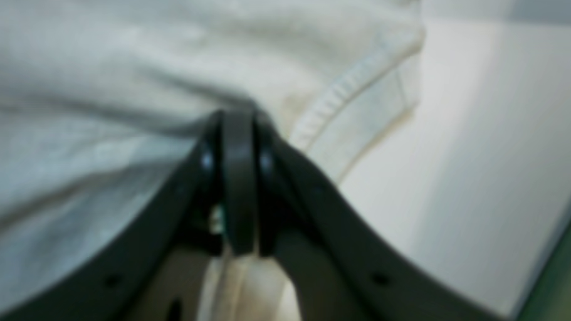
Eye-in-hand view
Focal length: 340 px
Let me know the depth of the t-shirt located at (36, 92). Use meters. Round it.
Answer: The camera is 0.09 meters from the t-shirt located at (36, 92).
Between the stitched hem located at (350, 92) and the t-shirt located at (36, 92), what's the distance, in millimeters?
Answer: 98 millimeters
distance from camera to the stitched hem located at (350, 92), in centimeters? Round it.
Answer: It's 12 centimeters away.
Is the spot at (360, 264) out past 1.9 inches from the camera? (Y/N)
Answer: Y
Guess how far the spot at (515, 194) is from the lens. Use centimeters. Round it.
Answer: 18 centimeters.
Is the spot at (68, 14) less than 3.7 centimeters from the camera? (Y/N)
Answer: N
